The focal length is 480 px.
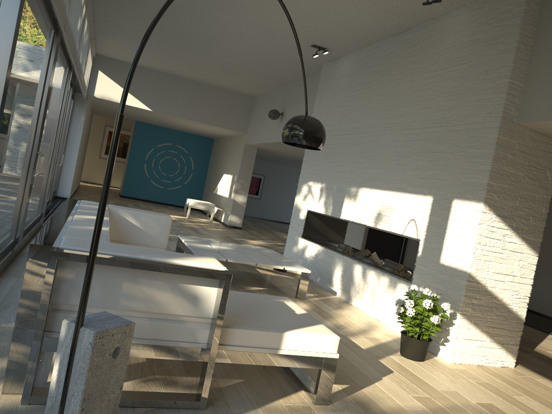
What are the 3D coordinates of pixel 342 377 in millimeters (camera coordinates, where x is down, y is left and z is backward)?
(1100, -414, -2975)

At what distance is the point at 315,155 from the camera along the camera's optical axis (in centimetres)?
683

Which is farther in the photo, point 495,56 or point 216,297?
point 495,56

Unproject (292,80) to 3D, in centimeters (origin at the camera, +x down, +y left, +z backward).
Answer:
(-216, -30, -857)

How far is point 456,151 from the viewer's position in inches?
162

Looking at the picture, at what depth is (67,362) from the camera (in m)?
1.63

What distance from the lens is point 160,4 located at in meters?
5.96

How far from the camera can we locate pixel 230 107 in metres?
10.8

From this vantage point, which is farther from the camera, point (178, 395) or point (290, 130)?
point (290, 130)

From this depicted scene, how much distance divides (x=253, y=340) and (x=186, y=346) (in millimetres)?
327

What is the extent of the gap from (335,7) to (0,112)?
11.6 ft

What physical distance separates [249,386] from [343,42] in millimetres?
4656

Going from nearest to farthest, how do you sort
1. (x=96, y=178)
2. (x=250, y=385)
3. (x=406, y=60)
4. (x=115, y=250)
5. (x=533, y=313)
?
1. (x=115, y=250)
2. (x=250, y=385)
3. (x=406, y=60)
4. (x=533, y=313)
5. (x=96, y=178)

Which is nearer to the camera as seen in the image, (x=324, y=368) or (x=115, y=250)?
(x=115, y=250)

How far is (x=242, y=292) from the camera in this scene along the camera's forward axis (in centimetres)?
307

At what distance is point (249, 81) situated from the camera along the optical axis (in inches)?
370

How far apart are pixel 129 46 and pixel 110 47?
25.0 inches

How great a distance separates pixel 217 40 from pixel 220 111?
3.76m

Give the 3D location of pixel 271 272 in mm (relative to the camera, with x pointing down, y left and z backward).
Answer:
(728, 41, -4860)

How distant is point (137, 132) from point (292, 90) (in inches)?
250

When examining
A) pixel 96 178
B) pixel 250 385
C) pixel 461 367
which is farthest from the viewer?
pixel 96 178

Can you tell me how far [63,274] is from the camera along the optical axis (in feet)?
6.65

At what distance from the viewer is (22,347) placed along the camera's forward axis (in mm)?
1998
